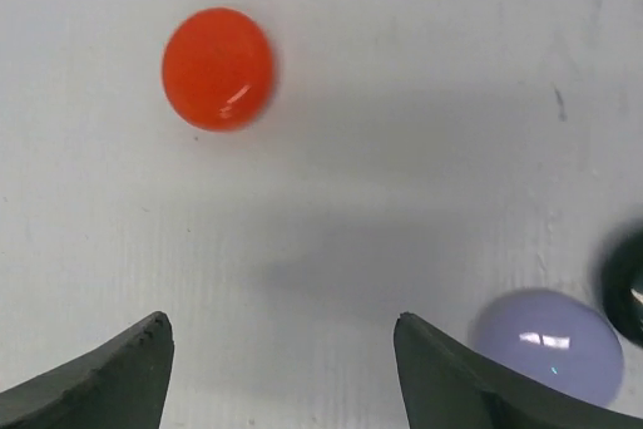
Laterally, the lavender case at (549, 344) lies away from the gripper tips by 9.9 centimetres to the right.
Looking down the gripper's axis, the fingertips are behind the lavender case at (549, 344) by 1.1 centimetres.
